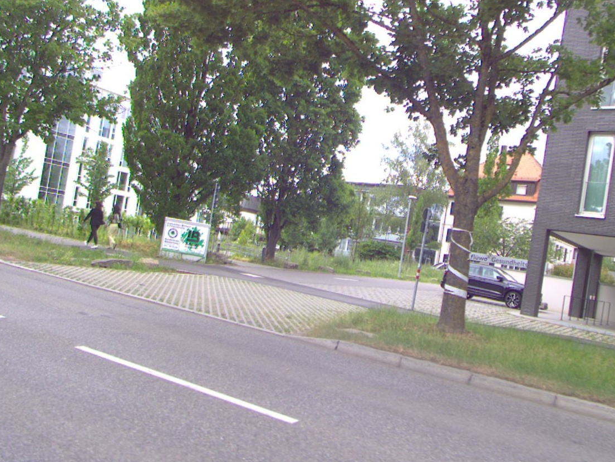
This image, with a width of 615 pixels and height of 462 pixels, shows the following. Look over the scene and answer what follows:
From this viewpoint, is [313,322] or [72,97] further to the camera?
[72,97]

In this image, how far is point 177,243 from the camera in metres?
21.1

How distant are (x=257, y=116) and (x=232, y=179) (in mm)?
3013

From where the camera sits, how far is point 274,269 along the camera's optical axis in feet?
80.0

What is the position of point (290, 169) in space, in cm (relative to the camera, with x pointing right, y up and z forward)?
(-89, 313, 2920)

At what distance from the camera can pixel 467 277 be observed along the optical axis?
30.8 ft

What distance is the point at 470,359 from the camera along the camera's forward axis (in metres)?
7.49

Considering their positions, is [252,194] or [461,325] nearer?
[461,325]

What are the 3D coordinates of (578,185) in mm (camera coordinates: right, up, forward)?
(8933, 1446, 17659)

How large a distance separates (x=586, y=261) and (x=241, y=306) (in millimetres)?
17713

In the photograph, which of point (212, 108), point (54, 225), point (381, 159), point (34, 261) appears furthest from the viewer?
point (381, 159)

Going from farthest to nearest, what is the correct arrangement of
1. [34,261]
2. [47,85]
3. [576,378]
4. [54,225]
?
[54,225] → [47,85] → [34,261] → [576,378]

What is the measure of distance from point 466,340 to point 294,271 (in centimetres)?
1637

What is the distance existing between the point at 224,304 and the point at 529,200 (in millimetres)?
54508

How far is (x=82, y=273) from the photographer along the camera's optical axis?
13.3 m

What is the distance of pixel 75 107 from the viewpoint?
19.0 meters

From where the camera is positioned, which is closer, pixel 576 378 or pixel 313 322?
pixel 576 378

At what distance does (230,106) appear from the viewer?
2212cm

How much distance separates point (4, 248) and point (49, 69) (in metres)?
7.56

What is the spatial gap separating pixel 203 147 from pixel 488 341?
1581cm

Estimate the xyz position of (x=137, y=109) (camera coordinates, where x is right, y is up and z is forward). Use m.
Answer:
(-6.90, 4.75, 22.93)

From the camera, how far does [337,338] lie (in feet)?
27.0

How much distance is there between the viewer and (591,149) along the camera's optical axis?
17757mm
